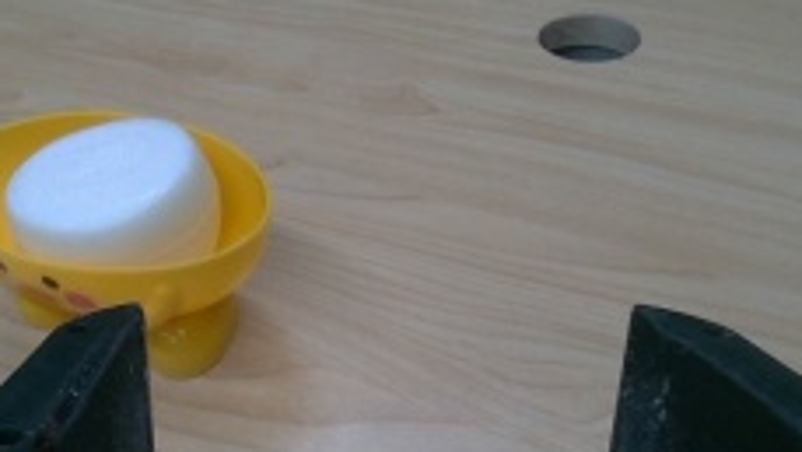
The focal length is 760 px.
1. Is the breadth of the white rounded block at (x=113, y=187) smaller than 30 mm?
No.
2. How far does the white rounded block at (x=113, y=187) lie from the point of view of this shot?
Close to 230 mm.
